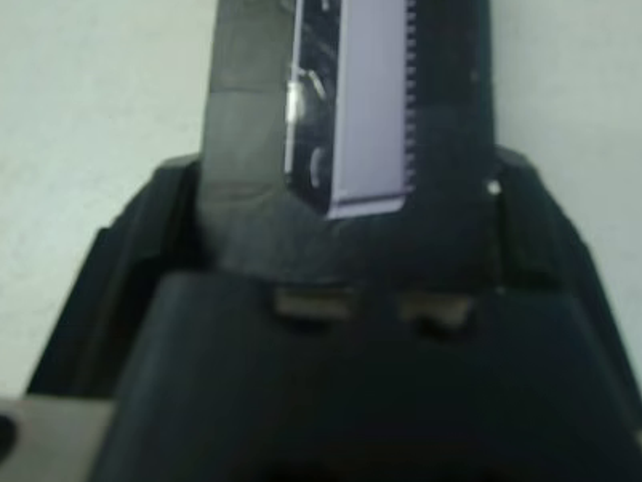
[INFO] point (64,335) distance to camera: 68 mm
[INFO] point (621,128) depth (from camera): 114 mm
[INFO] Distance (the glossy bluish-grey strip at (365,18), point (64,335)): 76 mm
[INFO] point (256,66) camera depth: 91 mm
